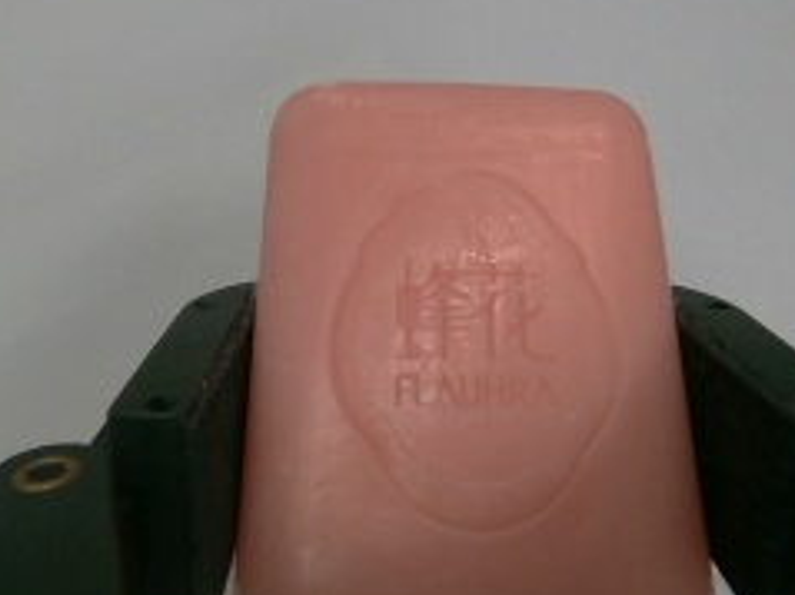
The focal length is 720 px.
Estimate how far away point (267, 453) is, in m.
0.08
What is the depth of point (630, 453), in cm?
7.9
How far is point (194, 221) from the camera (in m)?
0.17
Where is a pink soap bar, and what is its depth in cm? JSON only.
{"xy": [477, 556], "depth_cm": 7.4}
